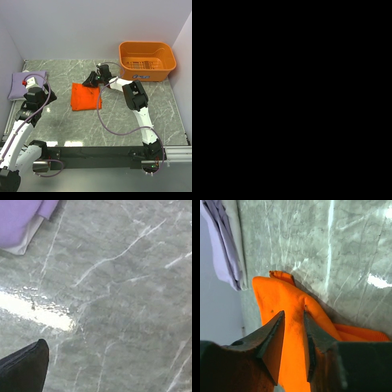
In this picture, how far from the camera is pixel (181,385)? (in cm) about 32.0 centimetres
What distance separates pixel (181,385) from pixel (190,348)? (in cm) about 4.1 centimetres
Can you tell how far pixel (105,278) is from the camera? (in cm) about 33.0 centimetres
